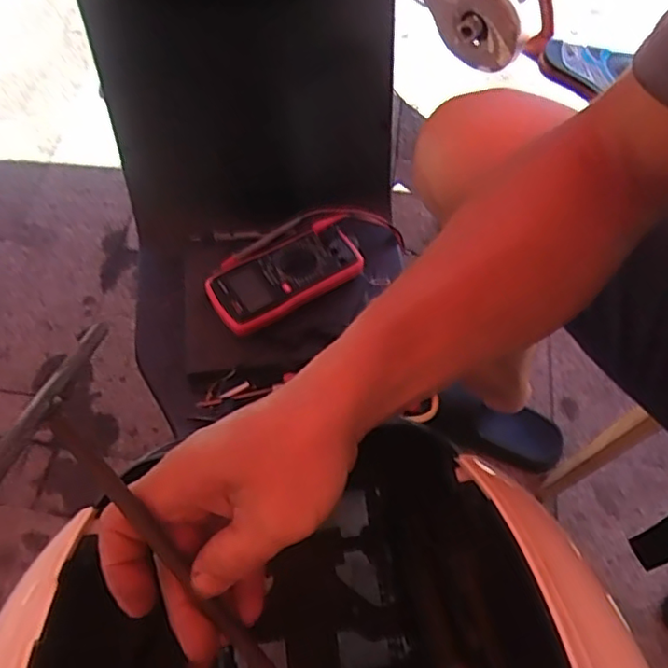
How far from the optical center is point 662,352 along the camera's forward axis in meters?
0.447

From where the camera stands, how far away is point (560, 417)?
1004 mm

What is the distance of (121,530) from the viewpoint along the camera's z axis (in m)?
0.275

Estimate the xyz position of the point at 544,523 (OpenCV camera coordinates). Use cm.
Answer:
(11.3, 10.2, 33.7)

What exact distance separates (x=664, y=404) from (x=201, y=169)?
69.0 centimetres

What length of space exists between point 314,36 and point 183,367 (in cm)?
43.1

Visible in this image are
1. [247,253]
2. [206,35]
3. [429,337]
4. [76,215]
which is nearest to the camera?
[429,337]

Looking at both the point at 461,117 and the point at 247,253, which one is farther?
the point at 247,253

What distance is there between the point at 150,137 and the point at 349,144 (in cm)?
32.7

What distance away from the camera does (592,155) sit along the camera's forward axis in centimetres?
31.6

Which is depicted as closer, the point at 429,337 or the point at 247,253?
the point at 429,337

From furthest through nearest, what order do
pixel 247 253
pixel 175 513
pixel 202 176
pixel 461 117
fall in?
pixel 202 176
pixel 247 253
pixel 461 117
pixel 175 513

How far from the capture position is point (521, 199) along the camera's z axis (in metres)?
0.323

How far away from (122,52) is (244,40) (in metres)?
0.135

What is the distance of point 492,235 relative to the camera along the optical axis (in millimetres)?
320

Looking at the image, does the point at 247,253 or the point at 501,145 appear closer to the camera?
the point at 501,145

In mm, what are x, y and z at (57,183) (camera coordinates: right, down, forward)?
(-492, -268, 1115)

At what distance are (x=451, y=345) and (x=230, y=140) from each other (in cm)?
67.9

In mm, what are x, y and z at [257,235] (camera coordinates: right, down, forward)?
(-98, -127, 807)

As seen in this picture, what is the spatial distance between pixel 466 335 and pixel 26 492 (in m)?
0.830

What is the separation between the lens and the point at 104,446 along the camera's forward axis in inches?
37.10

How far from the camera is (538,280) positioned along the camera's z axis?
326 mm

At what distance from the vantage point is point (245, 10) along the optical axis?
65.5cm
